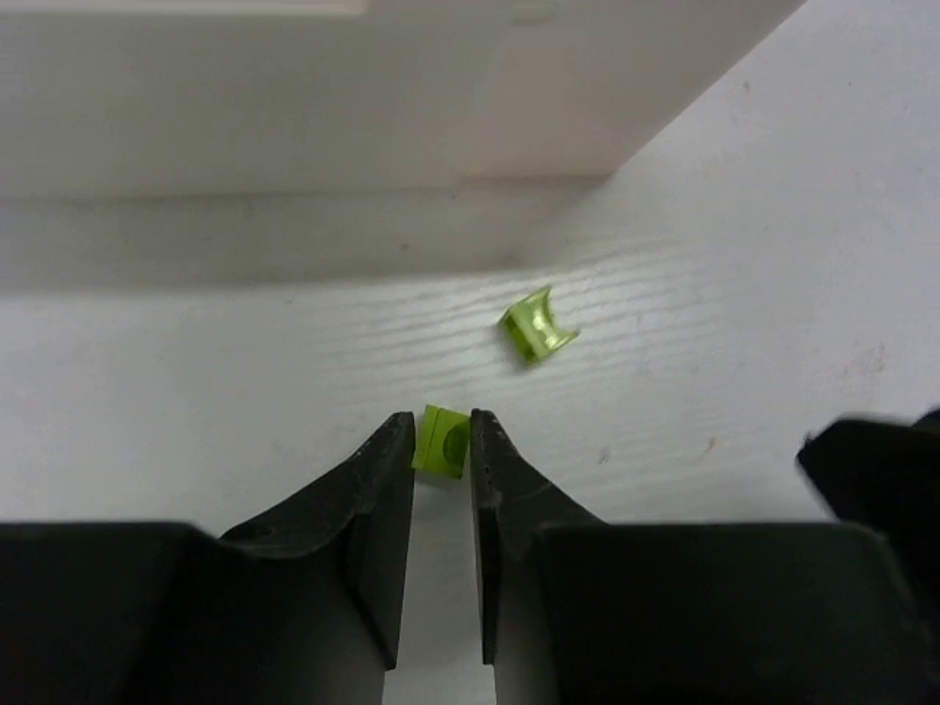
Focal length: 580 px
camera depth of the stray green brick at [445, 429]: 15.2 cm.
